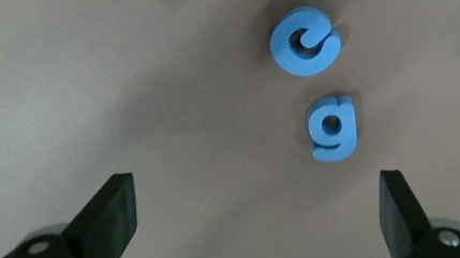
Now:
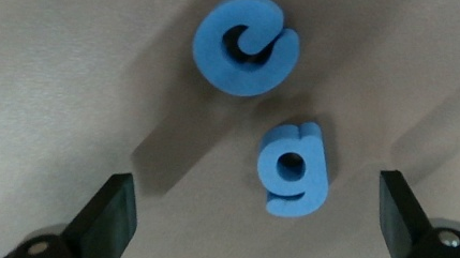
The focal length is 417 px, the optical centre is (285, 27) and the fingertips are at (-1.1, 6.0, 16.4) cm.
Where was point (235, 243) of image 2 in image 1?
[288, 181]
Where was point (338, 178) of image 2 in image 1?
[364, 133]
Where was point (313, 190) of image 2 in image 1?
[346, 142]
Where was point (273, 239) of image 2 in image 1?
[316, 178]
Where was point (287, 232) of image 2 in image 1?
[326, 174]
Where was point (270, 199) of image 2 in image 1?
[316, 148]
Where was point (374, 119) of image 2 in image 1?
[389, 93]
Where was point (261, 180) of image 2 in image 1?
[310, 134]
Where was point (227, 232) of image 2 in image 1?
[283, 173]
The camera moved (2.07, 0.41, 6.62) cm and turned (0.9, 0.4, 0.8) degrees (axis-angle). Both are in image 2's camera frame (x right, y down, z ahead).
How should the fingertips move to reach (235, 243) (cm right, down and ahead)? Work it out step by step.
Match in image 1: (288, 181)
Lens distortion: small
Without the rotation = (288, 181) rotated by (-0.9, -0.4, -0.8) degrees = (287, 188)
Disparity in y = 188 − 243 = -55 px
Pixels from centre = 188 − 27 = 161 px
Depth = (focal length × move down − pixels from centre × move ahead) ÷ disparity = (417 × 0.41 − 161 × 6.62) ÷ (-55) = (170.97 − 1065.82) ÷ (-55) = -894.85 ÷ (-55) = 16.3 cm
Right of the camera ≈ -2.0 cm
Down from the camera ≈ 8.6 cm
Offset = (right, down, depth) − fingertips = (-2.0, 8.6, 16.3) − (-1.1, 6.0, 16.4) = (-0.9, 2.6, -0.1) cm
Between the fingers? no
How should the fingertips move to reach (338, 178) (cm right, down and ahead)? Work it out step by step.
Match in image 1: (364, 133)
Lens distortion: small
Without the rotation = (364, 133) rotated by (-0.9, -0.4, -0.8) degrees = (363, 139)
Disparity in y = 139 − 178 = -39 px
Pixels from centre = 139 − 27 = 112 px
Depth = (focal length × move down − pixels from centre × move ahead) ÷ disparity = (417 × 0.41 − 112 × 6.62) ÷ (-39) = (170.97 − 741.44) ÷ (-39) = -570.47 ÷ (-39) = 14.6 cm
Right of the camera = (x − centre x) × depth ÷ focal length = (338 − 285) × 14.6 ÷ 417 = 1.9 cm
Down from the camera = (y − centre y) × depth ÷ focal length = (178 − 27) × 14.6 ÷ 417 = 5.3 cm
Offset = (right, down, depth) − fingertips = (1.9, 5.3, 14.6) − (-1.1, 6.0, 16.4) = (3.0, -0.7, -1.8) cm
Between the fingers? maybe
